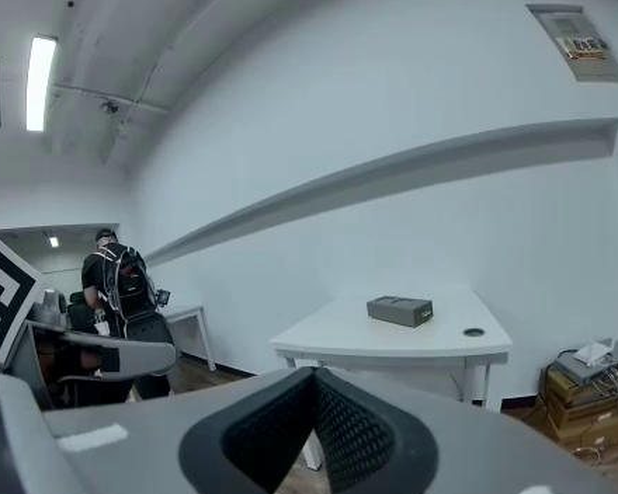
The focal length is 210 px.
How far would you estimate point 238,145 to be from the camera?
1636 millimetres

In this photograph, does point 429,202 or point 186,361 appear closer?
point 429,202

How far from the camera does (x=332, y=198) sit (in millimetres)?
1370

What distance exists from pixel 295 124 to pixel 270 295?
129.3 cm

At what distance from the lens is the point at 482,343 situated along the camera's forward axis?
464mm

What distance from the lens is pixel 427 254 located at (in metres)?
1.07

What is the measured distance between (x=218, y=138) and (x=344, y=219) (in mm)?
1413

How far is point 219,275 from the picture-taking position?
2.07 m

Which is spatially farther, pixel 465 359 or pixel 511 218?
pixel 511 218

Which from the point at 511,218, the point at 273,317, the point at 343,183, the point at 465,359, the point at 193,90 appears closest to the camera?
the point at 465,359

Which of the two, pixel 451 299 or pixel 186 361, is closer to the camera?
pixel 451 299

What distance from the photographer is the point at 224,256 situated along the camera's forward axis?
2004 mm

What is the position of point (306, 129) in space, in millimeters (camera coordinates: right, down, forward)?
(-18, -750, 1279)

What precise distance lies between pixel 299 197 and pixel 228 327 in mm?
1536

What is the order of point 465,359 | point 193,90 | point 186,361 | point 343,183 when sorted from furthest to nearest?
point 186,361 > point 193,90 > point 343,183 > point 465,359

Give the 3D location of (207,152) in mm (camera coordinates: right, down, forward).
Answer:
(-980, -922, 1883)

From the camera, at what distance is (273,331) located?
67.68 inches

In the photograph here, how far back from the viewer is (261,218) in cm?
170.7

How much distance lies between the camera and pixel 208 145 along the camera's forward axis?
1.87 meters

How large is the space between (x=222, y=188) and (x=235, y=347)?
1.58 m

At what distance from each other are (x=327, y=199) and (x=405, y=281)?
708 millimetres

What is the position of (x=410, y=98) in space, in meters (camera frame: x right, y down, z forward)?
(0.520, -0.788, 0.934)

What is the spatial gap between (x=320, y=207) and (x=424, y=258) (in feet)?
2.41
